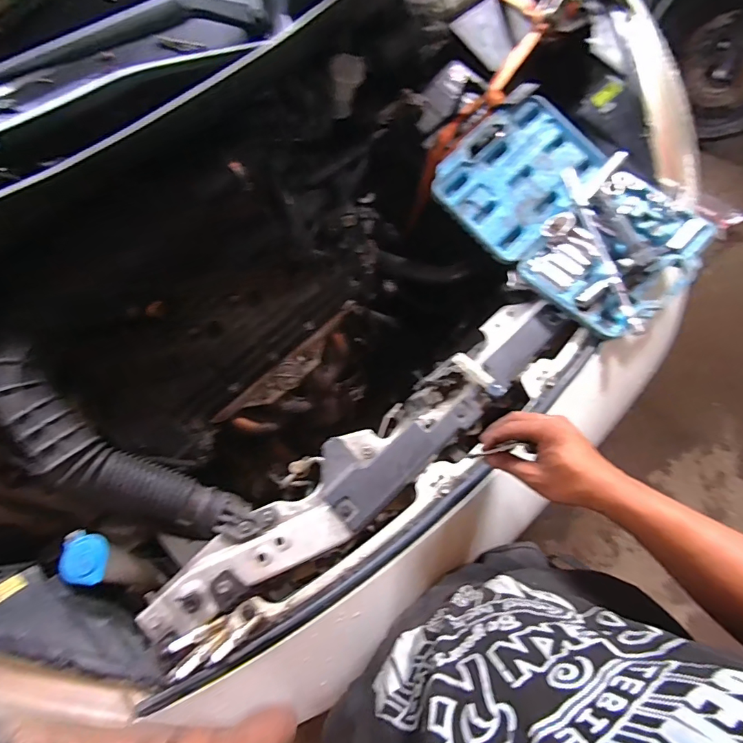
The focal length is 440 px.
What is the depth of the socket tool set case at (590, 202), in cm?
68.2
